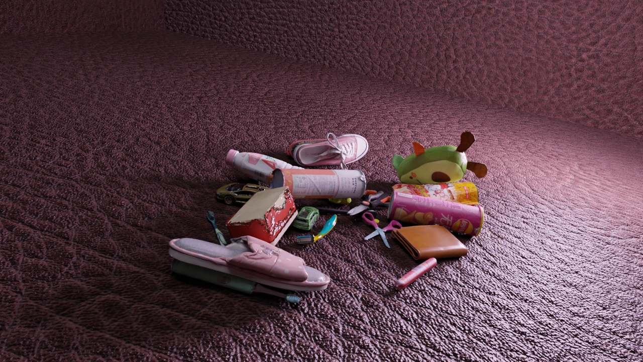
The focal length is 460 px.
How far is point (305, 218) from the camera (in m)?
0.985
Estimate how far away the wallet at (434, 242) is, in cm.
99.8
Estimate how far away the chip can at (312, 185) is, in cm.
105.4
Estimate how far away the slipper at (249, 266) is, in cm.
77.3
